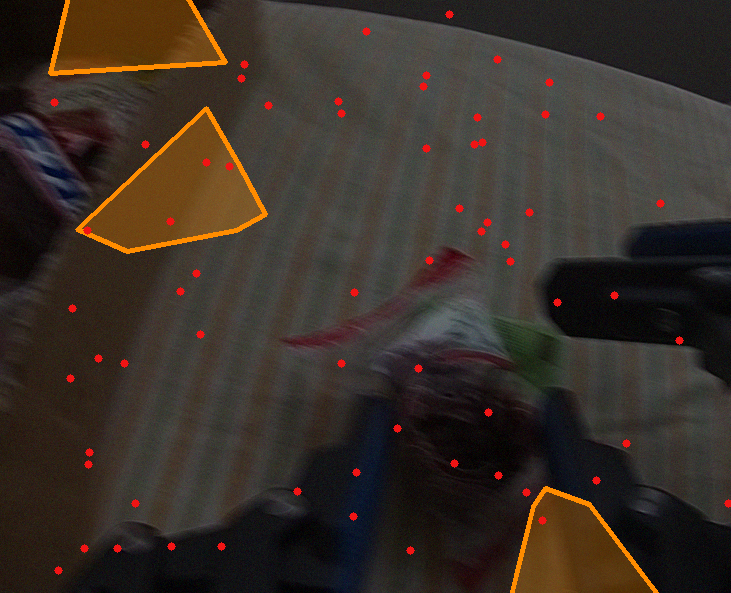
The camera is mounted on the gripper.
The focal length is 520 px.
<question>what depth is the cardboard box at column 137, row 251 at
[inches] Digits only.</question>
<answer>5.2</answer>
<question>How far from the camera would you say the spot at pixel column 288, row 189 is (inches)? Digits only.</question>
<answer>7.1</answer>
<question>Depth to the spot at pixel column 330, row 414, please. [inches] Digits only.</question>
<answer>5.5</answer>
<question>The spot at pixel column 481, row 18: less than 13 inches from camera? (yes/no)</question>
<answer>No.</answer>
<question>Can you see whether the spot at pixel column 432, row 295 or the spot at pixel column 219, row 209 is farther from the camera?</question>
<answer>spot at pixel column 219, row 209</answer>
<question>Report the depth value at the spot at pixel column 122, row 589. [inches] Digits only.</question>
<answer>2.4</answer>
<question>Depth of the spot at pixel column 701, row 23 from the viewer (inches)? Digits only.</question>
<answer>20.6</answer>
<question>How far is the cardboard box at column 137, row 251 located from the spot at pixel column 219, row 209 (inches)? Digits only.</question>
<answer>1.9</answer>
